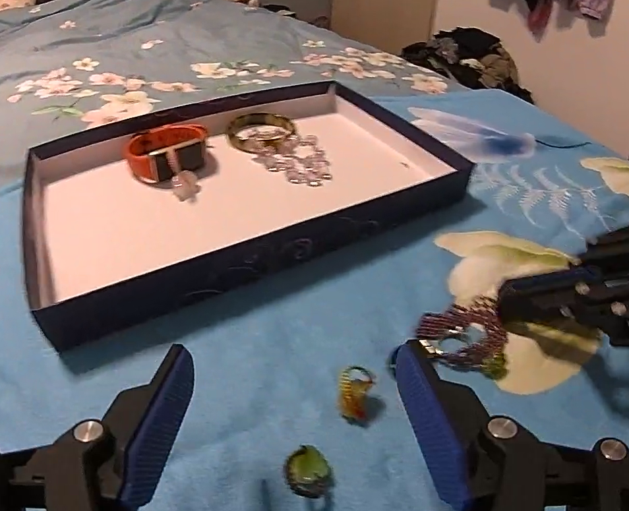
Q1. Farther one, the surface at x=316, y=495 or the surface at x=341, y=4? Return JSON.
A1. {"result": "surface at x=341, y=4"}

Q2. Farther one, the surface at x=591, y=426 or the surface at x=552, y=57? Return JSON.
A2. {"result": "surface at x=552, y=57"}

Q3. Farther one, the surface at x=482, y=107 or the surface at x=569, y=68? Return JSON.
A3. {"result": "surface at x=569, y=68"}

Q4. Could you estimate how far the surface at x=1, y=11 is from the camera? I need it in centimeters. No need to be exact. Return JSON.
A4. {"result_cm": 118}

